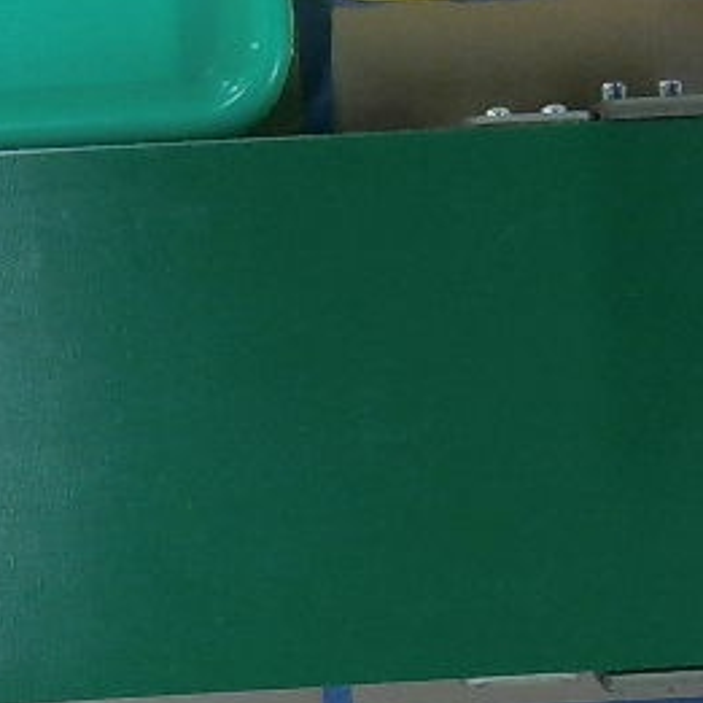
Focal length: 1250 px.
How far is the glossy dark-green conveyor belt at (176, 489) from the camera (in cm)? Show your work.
True size: about 14.7 cm
Opposite edges: (159, 147), (187, 691)
Size in the image = sqrt((187 - 159)^2 + (691 - 147)^2) = 545 px
Depth = focal length * true size / size in the image = 1250 * 14.7 / 545 = 33.7 cm
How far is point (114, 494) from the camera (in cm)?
33.8
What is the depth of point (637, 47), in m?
0.386
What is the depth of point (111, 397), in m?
0.333
